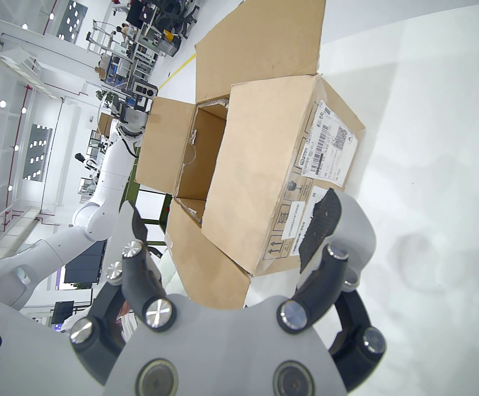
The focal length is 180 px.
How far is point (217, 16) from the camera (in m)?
2.446
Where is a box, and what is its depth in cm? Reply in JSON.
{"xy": [267, 69], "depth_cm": 22.0}
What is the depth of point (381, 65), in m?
0.259
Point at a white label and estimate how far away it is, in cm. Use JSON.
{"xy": [292, 226], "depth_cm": 22.1}
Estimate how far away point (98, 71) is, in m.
4.513
